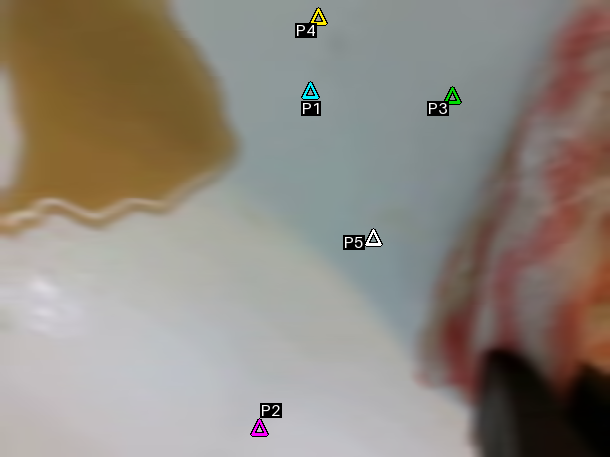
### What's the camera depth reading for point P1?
14.4 cm.

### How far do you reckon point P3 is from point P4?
3.7 cm.

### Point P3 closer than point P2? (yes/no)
Yes.

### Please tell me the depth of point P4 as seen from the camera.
13.8 cm.

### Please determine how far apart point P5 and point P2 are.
7.1 cm.

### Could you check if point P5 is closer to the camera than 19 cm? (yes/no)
Yes.

